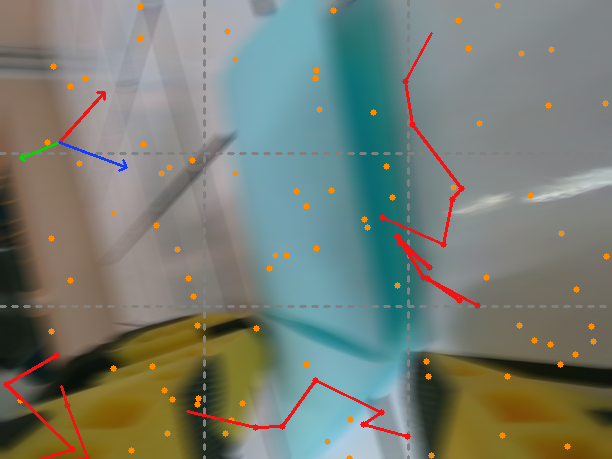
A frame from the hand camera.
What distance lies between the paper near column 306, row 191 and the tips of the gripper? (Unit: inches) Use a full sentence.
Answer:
The paper near column 306, row 191 sits 2.4 inches from the gripper's fingertips.
